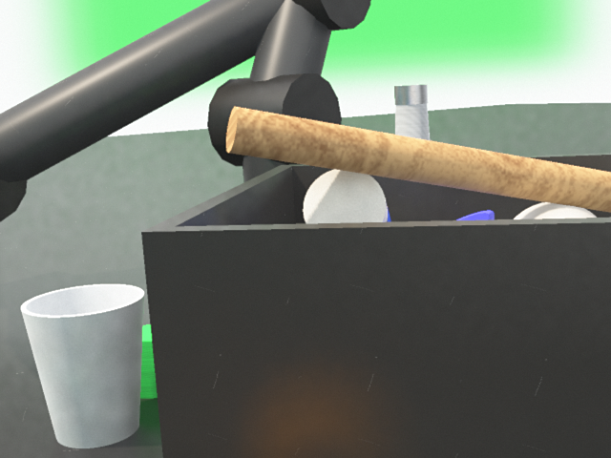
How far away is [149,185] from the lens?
2.071 m

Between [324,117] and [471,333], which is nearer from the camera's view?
[471,333]

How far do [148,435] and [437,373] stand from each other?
264mm

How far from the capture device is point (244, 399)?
0.380m

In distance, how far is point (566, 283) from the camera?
34.0cm

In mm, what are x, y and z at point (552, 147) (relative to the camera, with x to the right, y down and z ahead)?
(795, -263, 2489)

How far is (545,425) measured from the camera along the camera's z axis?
0.353 metres

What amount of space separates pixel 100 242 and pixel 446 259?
102.0 centimetres

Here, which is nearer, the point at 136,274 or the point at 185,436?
the point at 185,436

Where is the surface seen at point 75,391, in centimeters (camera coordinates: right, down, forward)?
(-15.3, 10.9, 51.6)

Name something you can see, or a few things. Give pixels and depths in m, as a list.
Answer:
- cup [89,361]: 0.510 m

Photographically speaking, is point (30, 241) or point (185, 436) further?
point (30, 241)

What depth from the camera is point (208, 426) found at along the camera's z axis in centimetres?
38.7

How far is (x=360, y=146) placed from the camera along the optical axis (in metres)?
0.421

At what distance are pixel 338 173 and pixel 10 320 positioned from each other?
0.552 meters

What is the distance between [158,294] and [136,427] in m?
0.212

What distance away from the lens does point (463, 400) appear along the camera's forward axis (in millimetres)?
359

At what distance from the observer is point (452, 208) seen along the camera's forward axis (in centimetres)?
62.9
